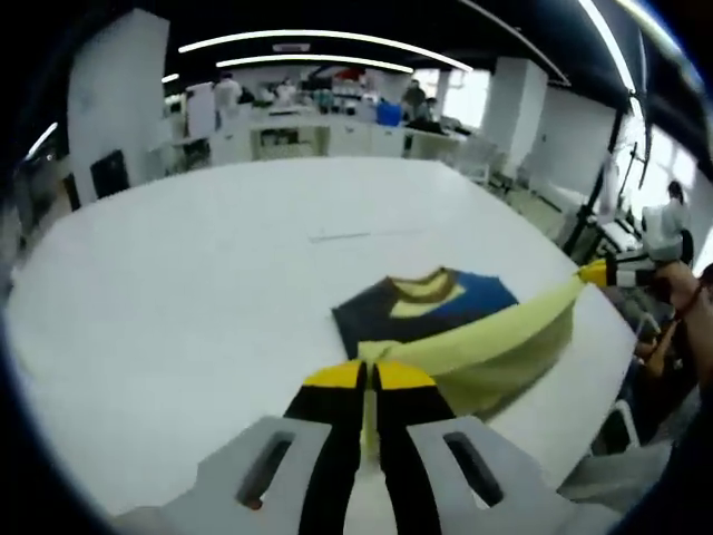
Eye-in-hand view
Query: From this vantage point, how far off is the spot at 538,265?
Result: 486 millimeters
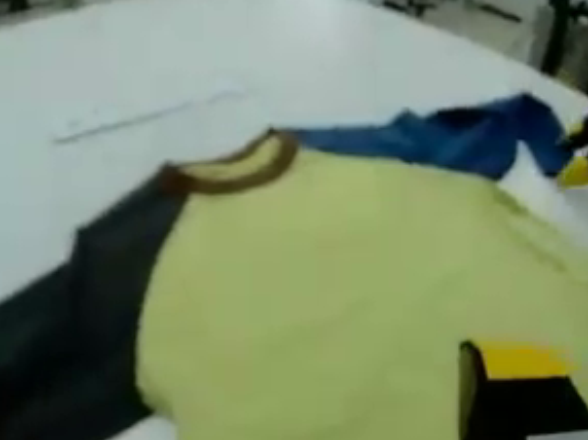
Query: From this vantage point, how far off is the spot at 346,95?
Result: 519 millimeters
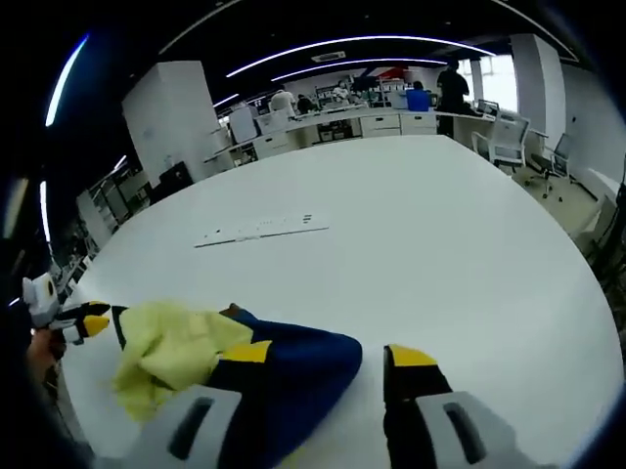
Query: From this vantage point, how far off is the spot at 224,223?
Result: 432 millimeters
